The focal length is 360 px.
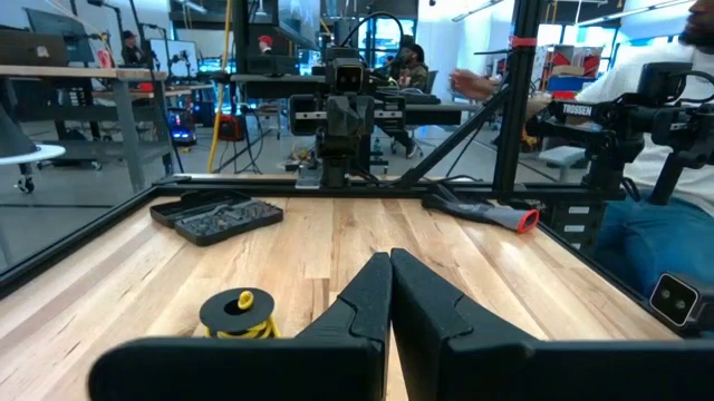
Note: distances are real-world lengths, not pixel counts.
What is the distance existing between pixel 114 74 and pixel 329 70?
2.446 metres

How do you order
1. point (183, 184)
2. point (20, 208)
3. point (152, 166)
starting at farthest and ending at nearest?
point (152, 166), point (20, 208), point (183, 184)

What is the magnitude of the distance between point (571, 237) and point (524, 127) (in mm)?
279

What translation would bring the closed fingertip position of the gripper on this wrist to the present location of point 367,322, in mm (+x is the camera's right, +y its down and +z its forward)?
(-9, 1, -47)

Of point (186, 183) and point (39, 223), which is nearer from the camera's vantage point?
point (186, 183)

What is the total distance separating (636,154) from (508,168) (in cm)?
27.1

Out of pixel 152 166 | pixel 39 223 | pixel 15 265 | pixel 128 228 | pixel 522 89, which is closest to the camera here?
pixel 15 265

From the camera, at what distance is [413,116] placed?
1.153 metres

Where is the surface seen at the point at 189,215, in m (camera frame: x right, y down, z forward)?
(-0.288, 0.020, 0.608)

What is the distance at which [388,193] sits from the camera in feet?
2.540

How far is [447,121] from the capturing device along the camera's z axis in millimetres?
1181

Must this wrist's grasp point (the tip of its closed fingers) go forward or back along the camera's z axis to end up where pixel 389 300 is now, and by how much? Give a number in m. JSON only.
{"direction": "back", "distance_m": 0.035}

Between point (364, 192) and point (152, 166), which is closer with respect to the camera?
point (364, 192)

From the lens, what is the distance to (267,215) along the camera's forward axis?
2.016ft

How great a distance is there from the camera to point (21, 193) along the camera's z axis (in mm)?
3088

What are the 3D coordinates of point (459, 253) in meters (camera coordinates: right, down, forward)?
(0.148, 0.074, 0.539)

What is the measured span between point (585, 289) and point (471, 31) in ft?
17.107

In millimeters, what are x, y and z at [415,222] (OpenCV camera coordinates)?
(100, 33, 650)

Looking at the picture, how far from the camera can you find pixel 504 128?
29.34 inches

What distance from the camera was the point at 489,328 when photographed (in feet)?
0.200

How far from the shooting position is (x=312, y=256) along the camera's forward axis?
0.519 meters

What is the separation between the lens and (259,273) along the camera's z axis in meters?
0.471

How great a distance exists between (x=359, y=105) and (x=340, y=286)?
28.0cm

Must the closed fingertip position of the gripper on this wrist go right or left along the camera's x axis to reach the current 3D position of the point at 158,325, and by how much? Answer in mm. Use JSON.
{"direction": "left", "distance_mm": 214}

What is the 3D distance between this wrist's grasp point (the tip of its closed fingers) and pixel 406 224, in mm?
539

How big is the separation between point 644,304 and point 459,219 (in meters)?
0.304
